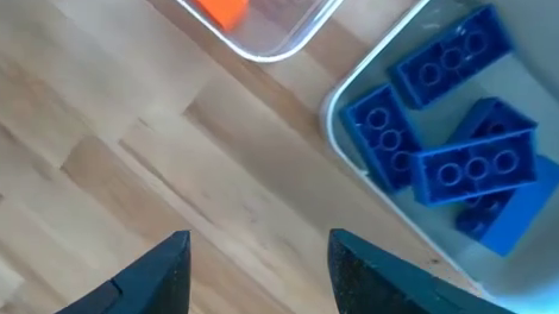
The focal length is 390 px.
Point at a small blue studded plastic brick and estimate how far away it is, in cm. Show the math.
Position in the image: (472, 168)
Edges: (413, 181), (534, 154)
Size in pixels = sqrt((534 - 413)^2 + (181 - 154)^2) = 124 px
Physical size ≈ 6.9 cm
Depth = focal length * physical size / size in pixels = 390 * 6.9 / 124 = 21.7 cm
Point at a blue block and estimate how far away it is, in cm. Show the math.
Position in the image: (475, 43)
Edges: (401, 91), (501, 25)
Size in pixels = sqrt((501 - 401)^2 + (91 - 25)^2) = 120 px
Physical size ≈ 7.2 cm
Depth = focal length * physical size / size in pixels = 390 * 7.2 / 120 = 23.4 cm
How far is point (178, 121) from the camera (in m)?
0.277
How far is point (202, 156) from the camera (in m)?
0.280
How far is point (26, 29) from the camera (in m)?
0.271
